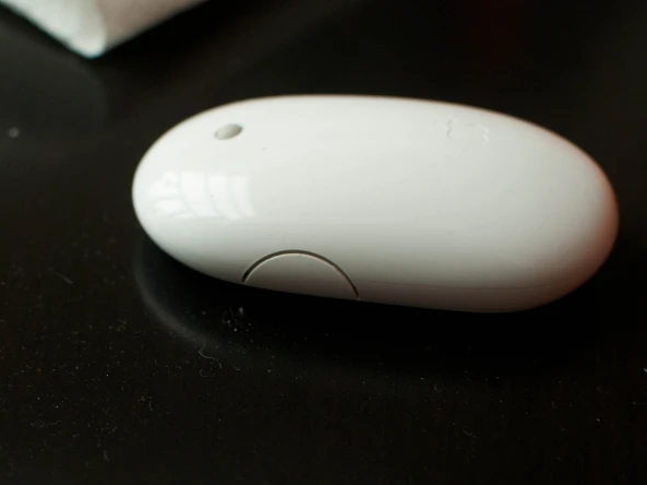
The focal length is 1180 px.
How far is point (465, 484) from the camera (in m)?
0.24
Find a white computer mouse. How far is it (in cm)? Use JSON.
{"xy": [379, 203], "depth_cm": 25.2}
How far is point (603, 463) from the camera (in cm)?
24.2
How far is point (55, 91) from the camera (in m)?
0.35
